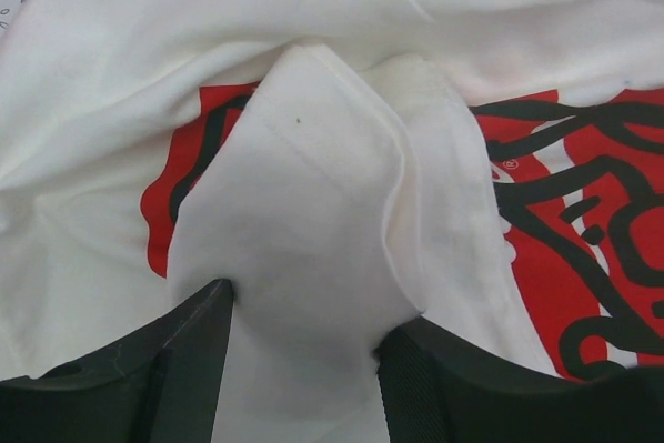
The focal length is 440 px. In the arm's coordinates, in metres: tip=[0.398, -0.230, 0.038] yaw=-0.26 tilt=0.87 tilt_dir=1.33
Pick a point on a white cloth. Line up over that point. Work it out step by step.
White cloth: pixel (344, 205)
Where the gripper would land: (295, 293)
Gap right in the image: about 0.015 m
Gap up in the image: about 0.028 m
Image right, in the arm's axes = (cos(yaw), sin(yaw)) = (cos(-0.26), sin(-0.26)) = (0.966, -0.257)
Image up, in the arm's axes = (-sin(yaw), cos(yaw)) = (0.257, 0.966)
Move = gap right * image right + gap up * image up = 0.015 * (0.966, -0.257) + 0.028 * (0.257, 0.966) = (0.022, 0.023) m
Goal = tip + move = (0.398, -0.230) + (0.022, 0.023) = (0.420, -0.207) m
Length of the move = sqrt(0.022^2 + 0.023^2) = 0.032 m
Lined up before the move (within 0.02 m)? 0.032 >= 0.02, so no
